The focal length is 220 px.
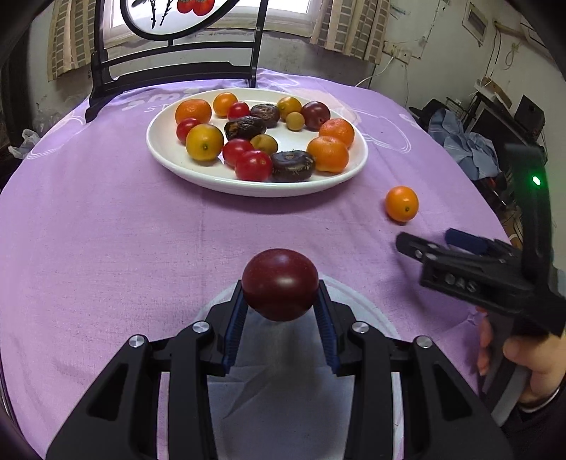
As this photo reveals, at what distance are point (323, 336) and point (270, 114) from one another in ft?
0.863

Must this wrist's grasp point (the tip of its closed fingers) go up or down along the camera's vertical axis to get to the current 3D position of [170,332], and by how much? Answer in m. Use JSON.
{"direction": "down", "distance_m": 0.027}

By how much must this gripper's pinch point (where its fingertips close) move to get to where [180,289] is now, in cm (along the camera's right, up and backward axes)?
(-6.6, -0.3, -0.1)

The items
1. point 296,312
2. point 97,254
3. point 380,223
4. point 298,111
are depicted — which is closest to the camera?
point 296,312

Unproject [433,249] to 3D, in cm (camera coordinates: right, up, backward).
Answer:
(10.8, -1.1, -12.4)

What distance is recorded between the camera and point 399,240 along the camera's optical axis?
0.171 metres

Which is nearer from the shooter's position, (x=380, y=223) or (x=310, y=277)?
(x=310, y=277)

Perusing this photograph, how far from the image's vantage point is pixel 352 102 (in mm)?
397

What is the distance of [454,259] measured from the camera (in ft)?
0.349

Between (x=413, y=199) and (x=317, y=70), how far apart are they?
1.016 m

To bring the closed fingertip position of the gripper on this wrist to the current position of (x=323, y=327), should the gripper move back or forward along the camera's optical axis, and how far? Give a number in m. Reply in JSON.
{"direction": "back", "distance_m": 0.042}

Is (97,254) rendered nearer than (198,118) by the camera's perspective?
Yes

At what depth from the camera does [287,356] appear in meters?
0.118

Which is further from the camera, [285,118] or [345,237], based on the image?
[285,118]

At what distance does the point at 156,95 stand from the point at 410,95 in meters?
1.320

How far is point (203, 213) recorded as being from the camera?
17.0 cm

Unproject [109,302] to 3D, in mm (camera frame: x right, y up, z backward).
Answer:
(-119, -49, -112)

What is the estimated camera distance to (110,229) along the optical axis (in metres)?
0.144

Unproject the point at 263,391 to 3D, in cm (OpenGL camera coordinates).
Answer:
(-1.0, -9.3, -10.2)

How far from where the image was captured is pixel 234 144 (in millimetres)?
185

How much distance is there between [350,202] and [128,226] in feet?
0.682

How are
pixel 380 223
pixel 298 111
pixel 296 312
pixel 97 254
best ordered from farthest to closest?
pixel 298 111 → pixel 380 223 → pixel 97 254 → pixel 296 312

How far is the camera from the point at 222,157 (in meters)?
0.208

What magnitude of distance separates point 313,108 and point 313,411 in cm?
32.3

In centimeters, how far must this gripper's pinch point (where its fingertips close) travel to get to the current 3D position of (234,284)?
3.2

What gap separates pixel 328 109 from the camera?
266mm

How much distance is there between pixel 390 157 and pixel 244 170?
0.764 feet
